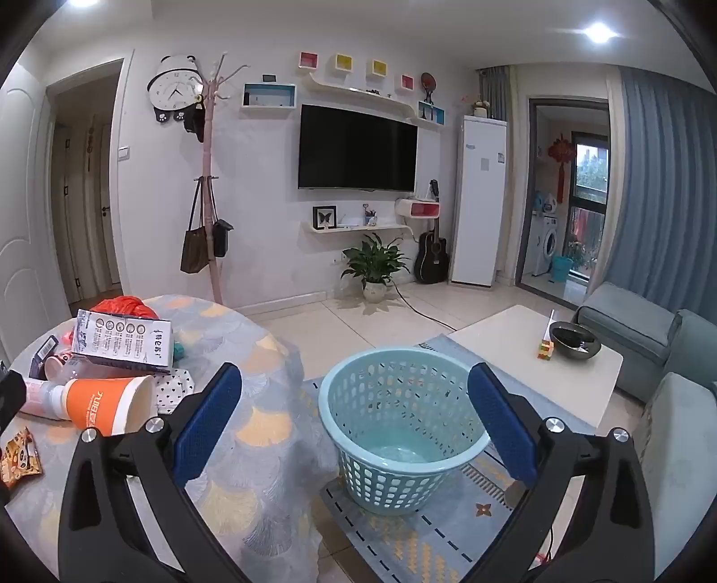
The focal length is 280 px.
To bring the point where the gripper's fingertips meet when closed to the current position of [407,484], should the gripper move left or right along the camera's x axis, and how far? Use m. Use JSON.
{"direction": "right", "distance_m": 0.066}

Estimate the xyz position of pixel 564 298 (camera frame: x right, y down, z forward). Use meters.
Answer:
(2.286, 0.074, 2.440)

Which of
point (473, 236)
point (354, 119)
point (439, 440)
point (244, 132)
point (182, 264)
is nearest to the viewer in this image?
point (439, 440)

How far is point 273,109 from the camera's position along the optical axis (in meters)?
1.56

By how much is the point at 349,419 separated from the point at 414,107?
8.536 ft

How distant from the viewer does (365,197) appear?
2213 millimetres

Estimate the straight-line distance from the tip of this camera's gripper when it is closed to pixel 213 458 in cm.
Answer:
17.8

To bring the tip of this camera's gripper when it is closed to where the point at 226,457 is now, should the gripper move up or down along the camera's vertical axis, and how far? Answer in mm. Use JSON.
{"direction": "down", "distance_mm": 109}

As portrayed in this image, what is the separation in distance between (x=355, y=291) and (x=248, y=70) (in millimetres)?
2023

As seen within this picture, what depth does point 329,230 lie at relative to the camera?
2.02m

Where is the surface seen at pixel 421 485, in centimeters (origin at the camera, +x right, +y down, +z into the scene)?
(8.9, 27.2, 31.0)

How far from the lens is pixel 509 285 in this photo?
2.84m

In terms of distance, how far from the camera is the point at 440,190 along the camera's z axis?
2.62 m

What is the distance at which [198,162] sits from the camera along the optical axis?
1454 millimetres

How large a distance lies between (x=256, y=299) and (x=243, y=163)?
100.2 centimetres

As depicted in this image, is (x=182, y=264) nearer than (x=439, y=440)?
No

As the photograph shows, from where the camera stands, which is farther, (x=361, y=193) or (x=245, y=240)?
(x=361, y=193)

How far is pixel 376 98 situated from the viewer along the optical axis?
1.86 m

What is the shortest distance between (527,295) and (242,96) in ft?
10.43

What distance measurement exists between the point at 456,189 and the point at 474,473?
9.196 ft

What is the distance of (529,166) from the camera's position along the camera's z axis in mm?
2369

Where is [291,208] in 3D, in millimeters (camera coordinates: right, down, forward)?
(-487, -610, 1920)

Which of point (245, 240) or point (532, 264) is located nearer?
point (245, 240)

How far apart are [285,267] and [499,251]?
219.5cm

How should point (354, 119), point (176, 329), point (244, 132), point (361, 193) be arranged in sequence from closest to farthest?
point (176, 329) → point (244, 132) → point (354, 119) → point (361, 193)

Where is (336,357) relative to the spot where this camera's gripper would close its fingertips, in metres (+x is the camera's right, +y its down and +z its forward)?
(-0.125, 0.343, 1.435)

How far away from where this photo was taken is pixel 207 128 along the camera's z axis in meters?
1.23
